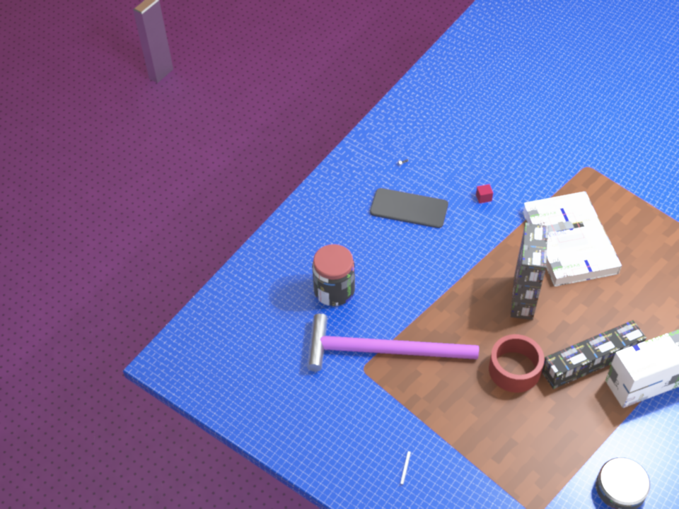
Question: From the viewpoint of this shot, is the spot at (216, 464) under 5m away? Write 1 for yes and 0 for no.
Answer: 1

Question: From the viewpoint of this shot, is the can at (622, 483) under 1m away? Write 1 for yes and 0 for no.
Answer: 0

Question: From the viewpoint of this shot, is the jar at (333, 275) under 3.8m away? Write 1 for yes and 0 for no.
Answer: 1

